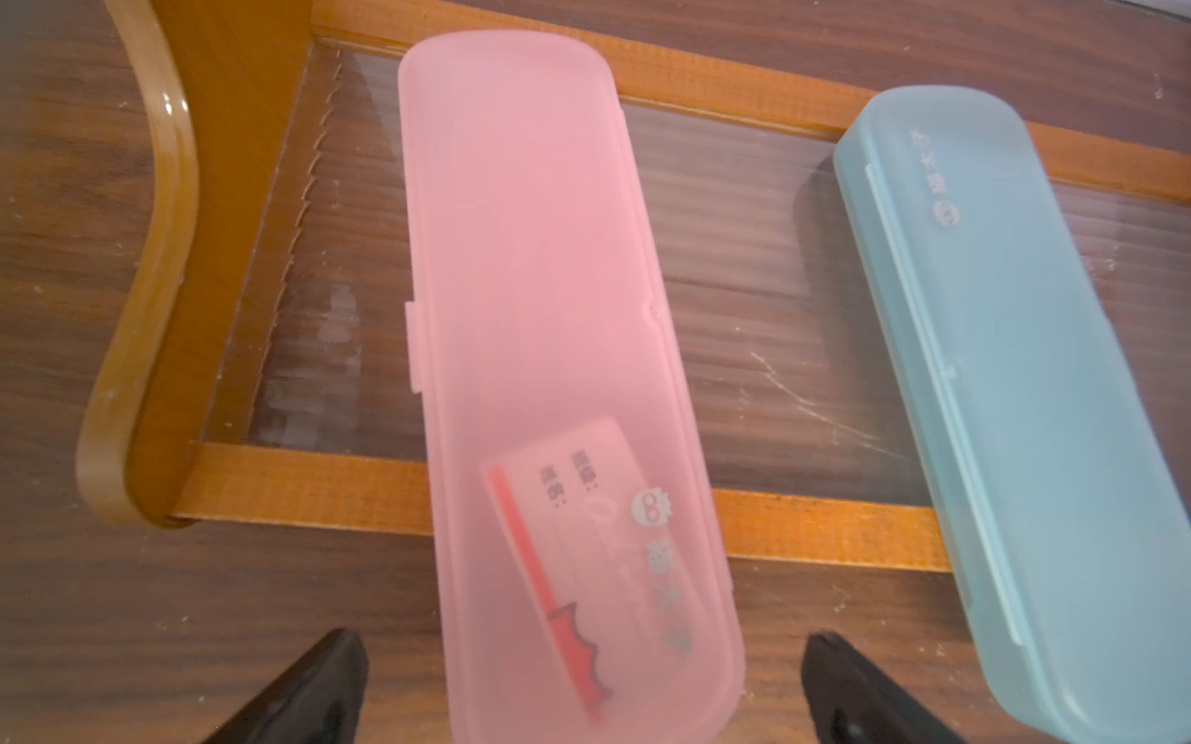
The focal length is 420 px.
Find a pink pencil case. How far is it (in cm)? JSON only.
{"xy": [593, 644], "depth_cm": 10.4}
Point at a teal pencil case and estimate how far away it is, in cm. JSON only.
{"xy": [1064, 522], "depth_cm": 13.2}
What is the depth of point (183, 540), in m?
0.133
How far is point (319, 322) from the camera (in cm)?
14.9
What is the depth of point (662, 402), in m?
0.124
